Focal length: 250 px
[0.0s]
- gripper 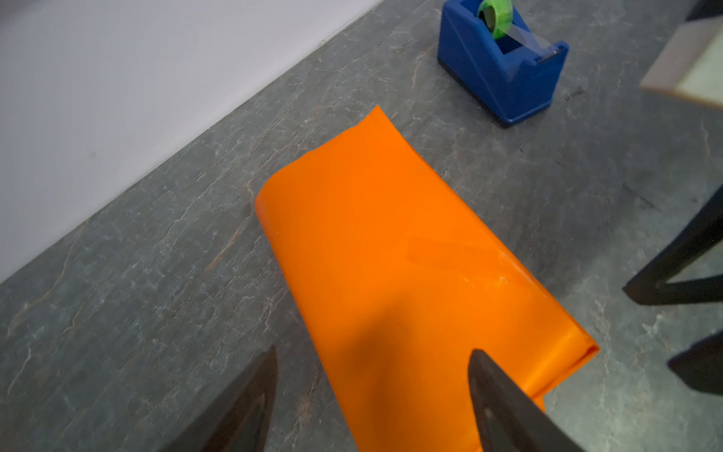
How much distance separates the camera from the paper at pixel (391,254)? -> 168 mm
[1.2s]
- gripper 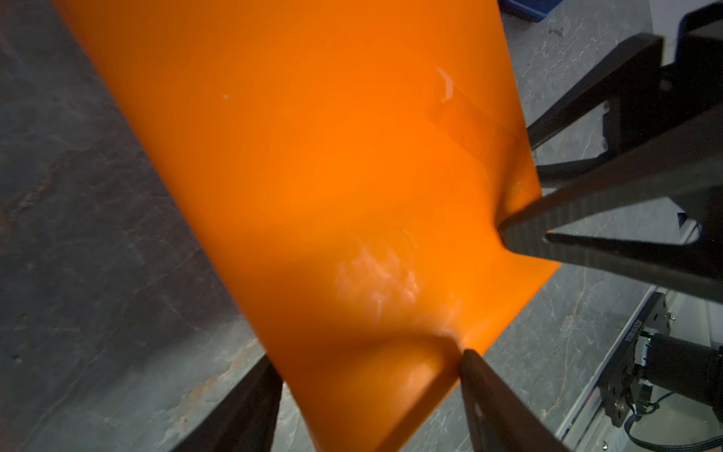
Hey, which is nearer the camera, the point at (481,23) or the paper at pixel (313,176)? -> The paper at pixel (313,176)
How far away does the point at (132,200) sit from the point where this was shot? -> 113 mm
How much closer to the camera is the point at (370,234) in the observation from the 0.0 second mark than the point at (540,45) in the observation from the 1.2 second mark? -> 72 mm
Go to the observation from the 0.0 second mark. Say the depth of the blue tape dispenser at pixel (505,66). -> 266 mm
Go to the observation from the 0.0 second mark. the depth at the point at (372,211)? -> 184 mm
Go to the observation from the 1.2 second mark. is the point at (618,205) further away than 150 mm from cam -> No
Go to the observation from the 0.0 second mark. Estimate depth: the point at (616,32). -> 332 mm
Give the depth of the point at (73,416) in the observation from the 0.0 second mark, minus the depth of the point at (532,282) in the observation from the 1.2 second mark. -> 119 mm
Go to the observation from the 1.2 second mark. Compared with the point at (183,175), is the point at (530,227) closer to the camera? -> No
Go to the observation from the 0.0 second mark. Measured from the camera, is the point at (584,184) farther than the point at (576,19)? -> No
